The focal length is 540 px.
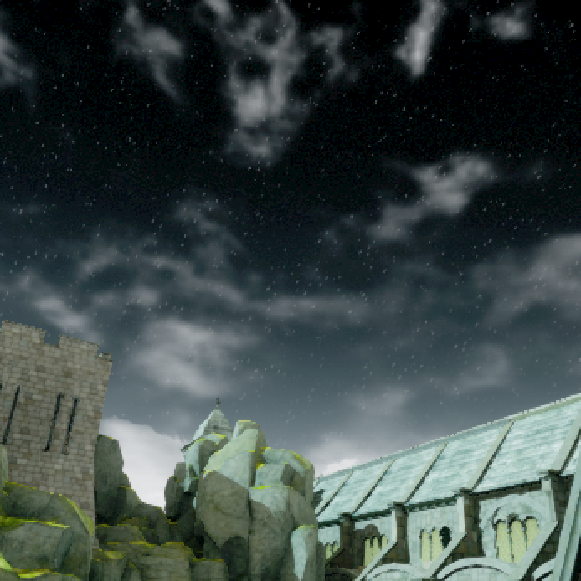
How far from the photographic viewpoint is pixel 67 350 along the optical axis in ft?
111

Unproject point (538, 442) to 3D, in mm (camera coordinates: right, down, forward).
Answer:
(14663, 9172, 30075)

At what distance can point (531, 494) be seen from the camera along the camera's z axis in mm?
26666

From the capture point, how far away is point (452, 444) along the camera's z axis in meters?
38.1

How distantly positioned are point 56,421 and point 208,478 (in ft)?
34.4

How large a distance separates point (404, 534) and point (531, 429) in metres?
10.7

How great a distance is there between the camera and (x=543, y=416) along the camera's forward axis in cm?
3256

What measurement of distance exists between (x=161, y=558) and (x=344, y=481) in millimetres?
21905

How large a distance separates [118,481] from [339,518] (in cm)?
1768

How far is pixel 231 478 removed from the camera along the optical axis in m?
35.0

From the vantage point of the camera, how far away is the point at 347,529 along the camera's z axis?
3798cm

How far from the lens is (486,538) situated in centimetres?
2807

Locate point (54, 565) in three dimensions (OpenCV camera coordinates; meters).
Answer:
(-8.52, 10.01, 18.23)

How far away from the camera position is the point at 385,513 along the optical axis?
35.3m

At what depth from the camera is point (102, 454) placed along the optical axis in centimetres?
4046

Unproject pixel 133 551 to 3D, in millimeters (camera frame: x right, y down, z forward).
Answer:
(-8991, 15074, 28827)
